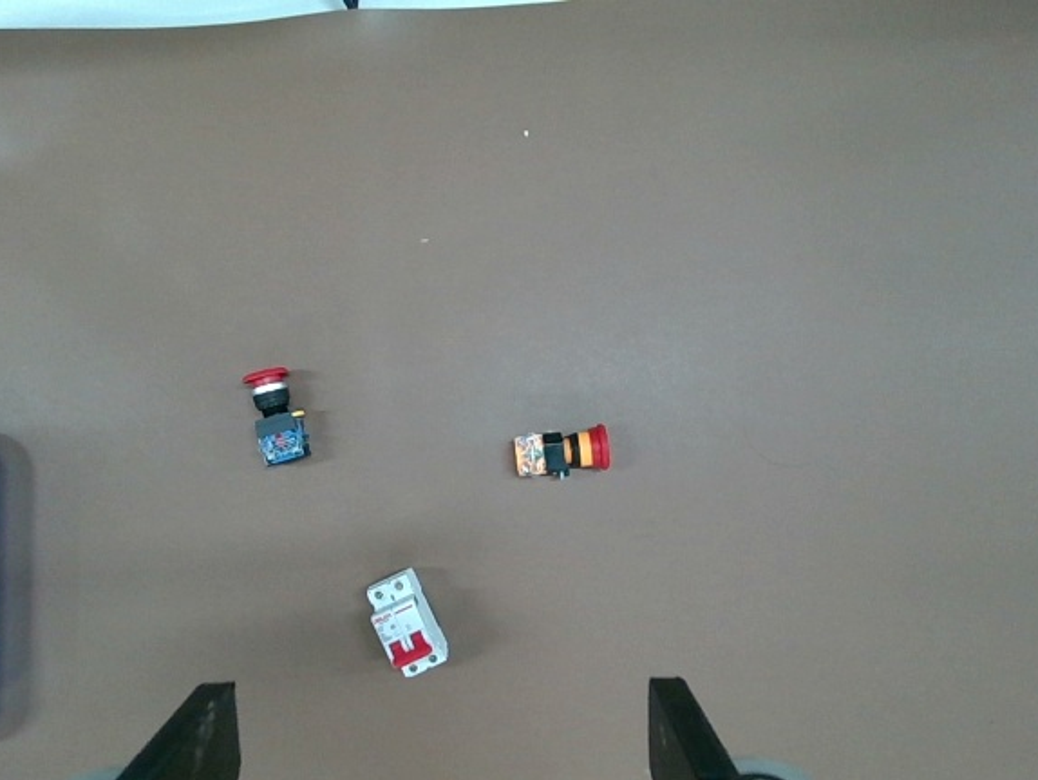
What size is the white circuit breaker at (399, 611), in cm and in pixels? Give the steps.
True size ≈ 7.7 cm
Opposite edges: (385, 580), (426, 669)
Apparent size = √((426 - 385)² + (669 - 580)²) = 98 px
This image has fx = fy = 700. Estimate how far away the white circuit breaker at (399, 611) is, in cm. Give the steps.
Depth = focal length · true size / apparent size = 700 · 7.7 / 98 = 55.0 cm
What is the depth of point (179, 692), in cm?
59.8
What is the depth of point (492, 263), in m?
0.603
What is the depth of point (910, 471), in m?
0.599
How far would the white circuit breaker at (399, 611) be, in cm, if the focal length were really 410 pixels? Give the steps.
Depth = focal length · true size / apparent size = 410 · 7.7 / 98 = 32.2 cm
